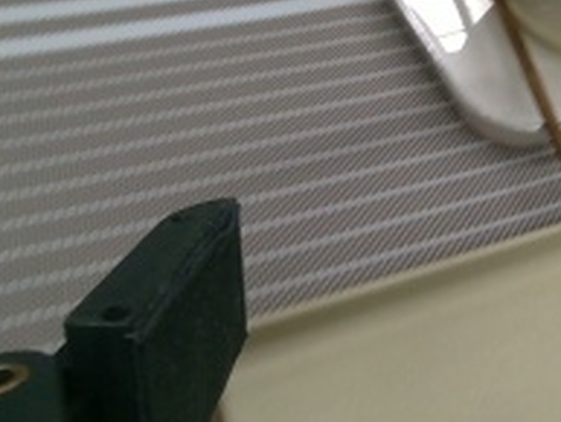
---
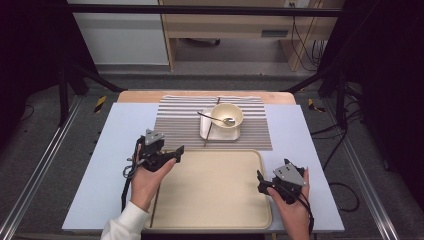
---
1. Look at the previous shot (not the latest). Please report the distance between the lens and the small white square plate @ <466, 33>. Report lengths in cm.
29.0
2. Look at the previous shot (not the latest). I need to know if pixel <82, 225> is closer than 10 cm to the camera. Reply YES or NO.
NO
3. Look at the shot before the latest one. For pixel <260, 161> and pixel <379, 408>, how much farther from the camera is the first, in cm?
6.2
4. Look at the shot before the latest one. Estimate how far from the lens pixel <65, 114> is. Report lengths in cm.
26.5
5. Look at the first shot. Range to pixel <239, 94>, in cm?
27.1
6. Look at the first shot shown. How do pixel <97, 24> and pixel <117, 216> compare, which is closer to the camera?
pixel <117, 216>
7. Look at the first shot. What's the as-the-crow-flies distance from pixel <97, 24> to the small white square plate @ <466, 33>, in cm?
16.9
